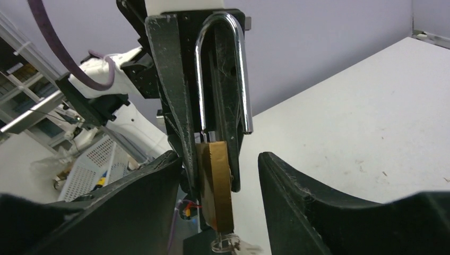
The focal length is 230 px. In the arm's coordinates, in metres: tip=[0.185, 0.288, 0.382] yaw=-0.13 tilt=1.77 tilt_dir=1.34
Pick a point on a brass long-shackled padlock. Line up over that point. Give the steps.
Brass long-shackled padlock: at (214, 175)
Going straight down, the gripper lands: below the picture
Offset right in the picture ≈ 0.006 m
Offset up in the picture ≈ -0.029 m, ignoring height (the point only appears above the landing spot because of the viewpoint)
Picture right, in the arm's axes = (cos(yaw), sin(yaw)) = (cos(-0.13), sin(-0.13)) = (0.992, -0.130)
Picture up, in the arm's axes = (-sin(yaw), cos(yaw)) = (0.130, 0.992)
Move = offset right × picture right + offset up × picture up = 0.006 × (0.992, -0.130) + (-0.029) × (0.130, 0.992) = (0.002, -0.030) m
Target = tip + move = (0.185, 0.288) + (0.002, -0.030) = (0.187, 0.258) m
Distance to move = √(0.002² + (-0.030)²) = 0.030 m
Lined up before moving (within 0.02 m)? 0.030 ≥ 0.02, so no
